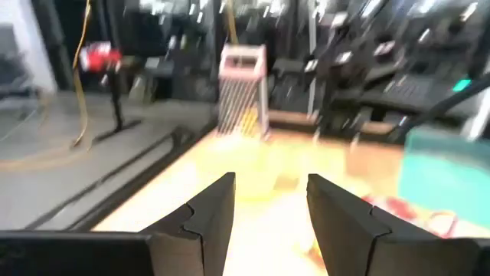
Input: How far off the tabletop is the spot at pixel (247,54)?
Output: The spot at pixel (247,54) is 22.1 centimeters above the tabletop.
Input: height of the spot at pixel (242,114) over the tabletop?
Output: Measured up from the tabletop, the spot at pixel (242,114) is at 7.4 centimeters.
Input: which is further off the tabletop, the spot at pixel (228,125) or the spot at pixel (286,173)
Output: Of the spot at pixel (228,125) and the spot at pixel (286,173), the spot at pixel (228,125) is higher.
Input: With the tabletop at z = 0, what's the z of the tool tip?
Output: The tool tip's height over the tabletop is 22.8 centimeters.
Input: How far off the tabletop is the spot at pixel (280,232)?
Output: Measured up from the tabletop, the spot at pixel (280,232) is at 0.0 centimeters.
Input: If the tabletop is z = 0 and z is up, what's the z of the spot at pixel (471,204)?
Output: Relative to the tabletop, the height of the spot at pixel (471,204) is 1.5 centimeters.
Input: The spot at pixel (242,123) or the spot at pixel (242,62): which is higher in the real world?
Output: The one that's higher is the spot at pixel (242,62).
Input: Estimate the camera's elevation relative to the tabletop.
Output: The lens's height over the tabletop is 29.2 centimeters.
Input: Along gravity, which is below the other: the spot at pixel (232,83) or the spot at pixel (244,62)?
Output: The one that's lower is the spot at pixel (232,83).
